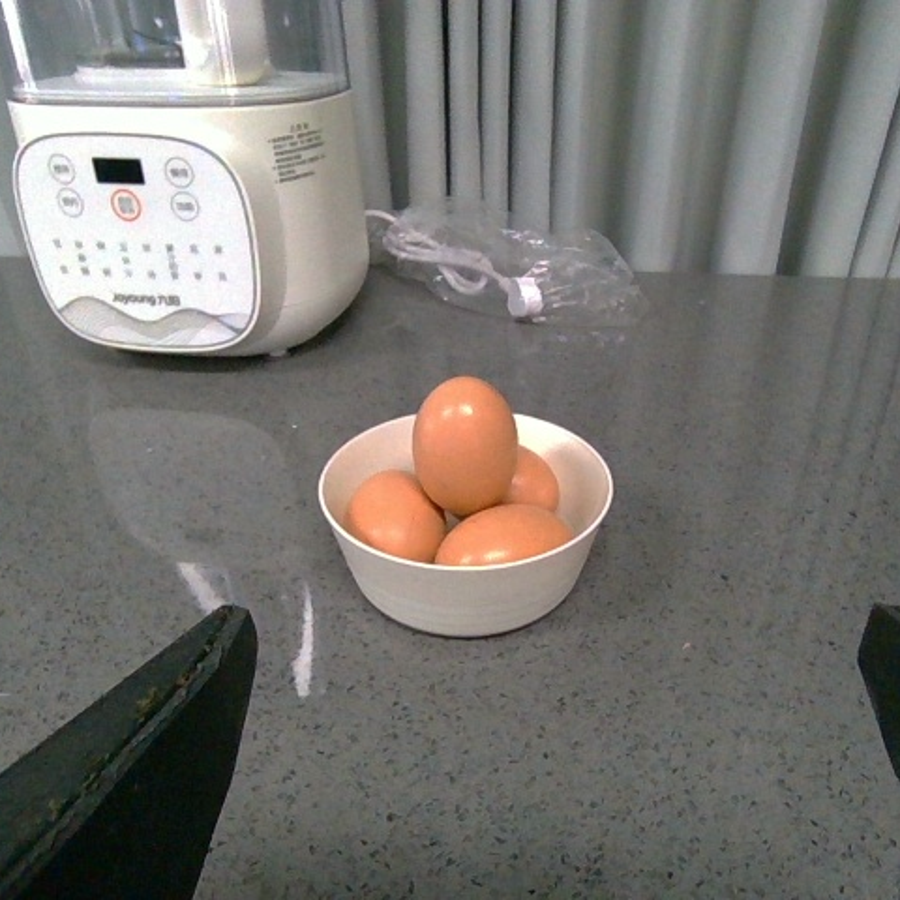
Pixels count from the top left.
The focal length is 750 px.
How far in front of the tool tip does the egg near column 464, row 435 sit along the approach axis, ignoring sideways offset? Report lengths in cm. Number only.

17.3

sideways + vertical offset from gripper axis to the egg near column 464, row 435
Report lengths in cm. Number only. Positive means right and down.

[-1.6, 6.4]

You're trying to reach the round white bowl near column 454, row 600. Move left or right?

left

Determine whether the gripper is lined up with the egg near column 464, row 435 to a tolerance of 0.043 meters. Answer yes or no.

no

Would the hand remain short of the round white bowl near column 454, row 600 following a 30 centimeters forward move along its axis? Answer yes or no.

no

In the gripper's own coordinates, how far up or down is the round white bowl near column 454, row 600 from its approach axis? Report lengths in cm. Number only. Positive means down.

11.0

